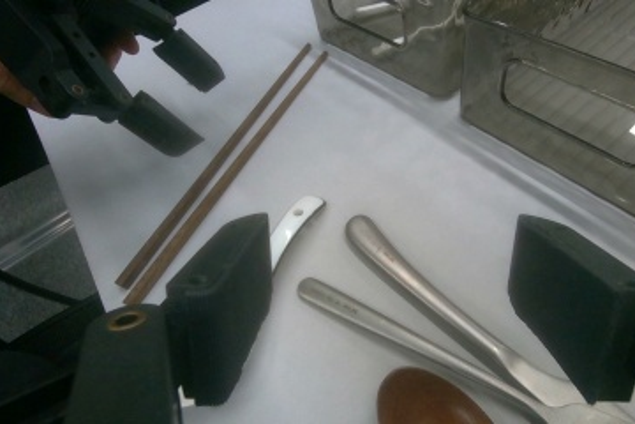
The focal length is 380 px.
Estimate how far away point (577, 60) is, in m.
0.17
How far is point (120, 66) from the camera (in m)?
0.38
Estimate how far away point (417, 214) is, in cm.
22.8
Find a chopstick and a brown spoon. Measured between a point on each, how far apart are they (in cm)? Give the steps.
Chopstick: at (154, 271), depth ≈ 23.0 cm
Brown spoon: at (420, 400), depth ≈ 15.3 cm
Gap in the image plane ≈ 15.3 cm
Depth gap = 23.0 − 15.3 = 7.7 cm
Distance = √(gap in the image plane² + depth gap²) = √(15.3² + 7.7²) = 17.1 cm
